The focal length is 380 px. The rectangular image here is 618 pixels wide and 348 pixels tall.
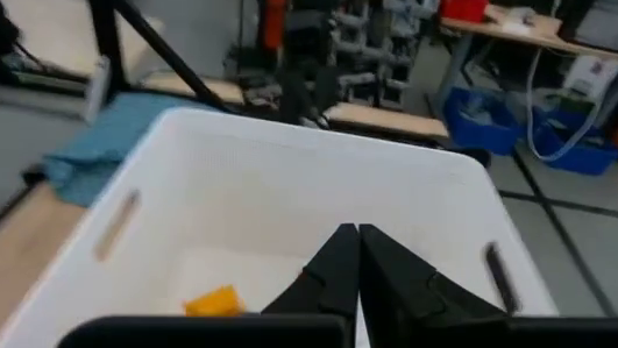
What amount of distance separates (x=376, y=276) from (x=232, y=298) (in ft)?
1.371

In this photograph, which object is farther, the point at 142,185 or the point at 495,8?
the point at 495,8

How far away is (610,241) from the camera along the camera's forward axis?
213.2 cm

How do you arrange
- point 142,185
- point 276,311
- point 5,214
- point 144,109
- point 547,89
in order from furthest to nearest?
point 547,89 → point 144,109 → point 5,214 → point 142,185 → point 276,311

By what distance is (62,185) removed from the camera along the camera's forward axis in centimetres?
58.0

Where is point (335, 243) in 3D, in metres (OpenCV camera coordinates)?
(0.006, 0.017, 0.089)

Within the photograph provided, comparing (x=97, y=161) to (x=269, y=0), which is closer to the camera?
(x=97, y=161)

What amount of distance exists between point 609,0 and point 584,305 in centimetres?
155.5

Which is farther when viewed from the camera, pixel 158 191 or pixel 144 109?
pixel 144 109

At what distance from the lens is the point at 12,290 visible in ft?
1.497

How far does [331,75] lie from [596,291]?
205.2 cm

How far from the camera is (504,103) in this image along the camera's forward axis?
2636 mm

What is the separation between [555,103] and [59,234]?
10.216 feet

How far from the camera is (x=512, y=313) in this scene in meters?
0.338

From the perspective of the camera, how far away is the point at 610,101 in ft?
8.213

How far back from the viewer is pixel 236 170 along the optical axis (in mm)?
459

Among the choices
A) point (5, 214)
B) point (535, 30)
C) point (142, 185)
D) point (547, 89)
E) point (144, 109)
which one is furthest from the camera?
point (547, 89)

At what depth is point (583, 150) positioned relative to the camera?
100.75 inches

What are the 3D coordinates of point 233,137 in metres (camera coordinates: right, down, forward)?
(-0.087, -0.042, 0.438)

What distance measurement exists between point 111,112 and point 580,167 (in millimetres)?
3022

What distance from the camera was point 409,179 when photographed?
0.441m

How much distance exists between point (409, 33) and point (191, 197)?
193.8cm

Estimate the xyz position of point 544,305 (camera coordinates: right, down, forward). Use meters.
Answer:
(0.199, 0.111, 0.310)
